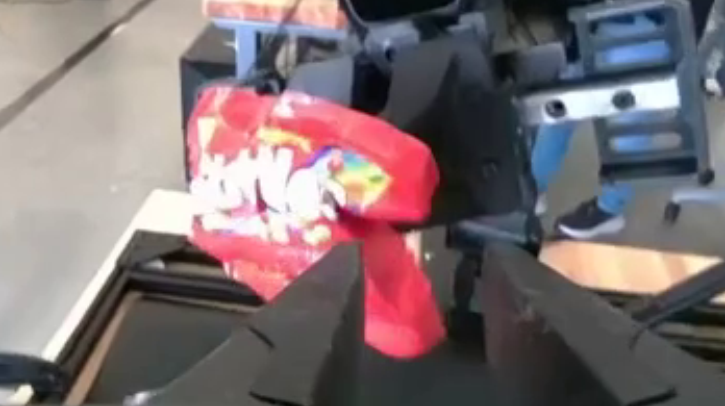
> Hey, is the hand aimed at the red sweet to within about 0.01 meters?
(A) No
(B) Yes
(A)
